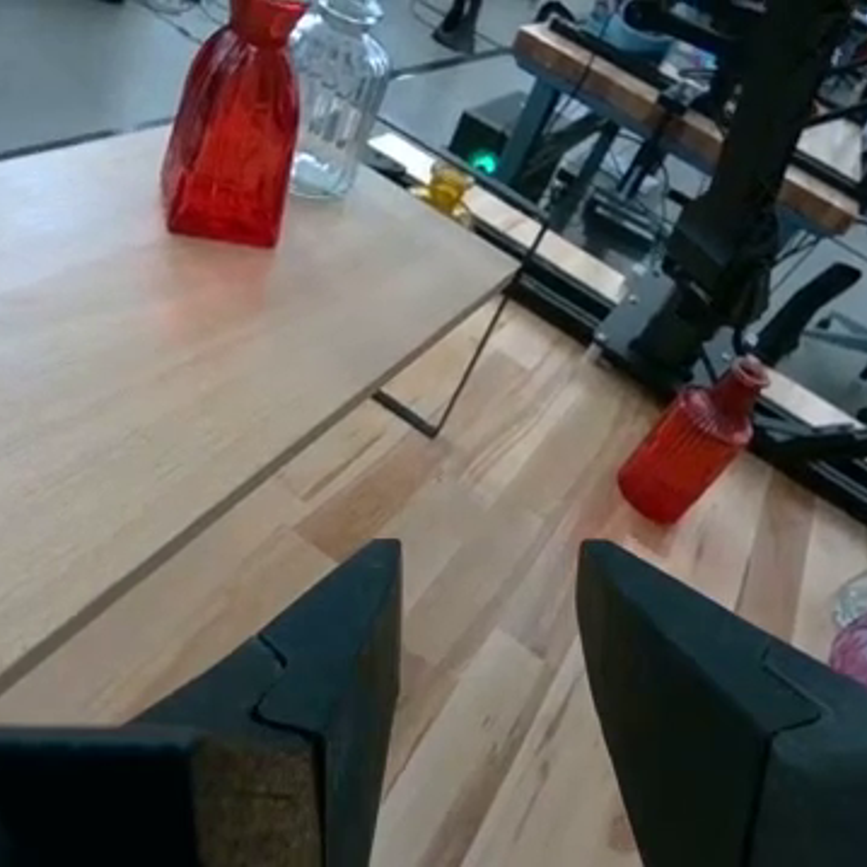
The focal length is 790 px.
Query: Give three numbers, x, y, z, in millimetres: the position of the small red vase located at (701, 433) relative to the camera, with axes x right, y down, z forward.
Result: 186, -4, 535
